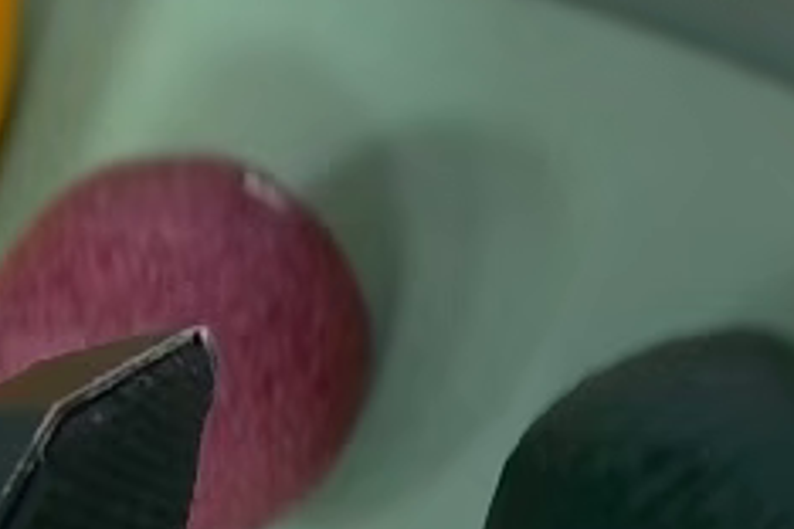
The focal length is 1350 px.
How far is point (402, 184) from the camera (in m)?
0.23
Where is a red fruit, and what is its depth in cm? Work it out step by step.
Pixel: (174, 245)
Edges: (32, 226), (341, 447)
Size in pixels = √((341 − 32)² + (447 − 226)²) = 380 px
Actual size ≈ 5.8 cm
Distance from the camera = focal length × actual size ÷ size in pixels = 1350 × 5.8 ÷ 380 = 20.6 cm
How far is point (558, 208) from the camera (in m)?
0.22
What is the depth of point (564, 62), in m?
0.22
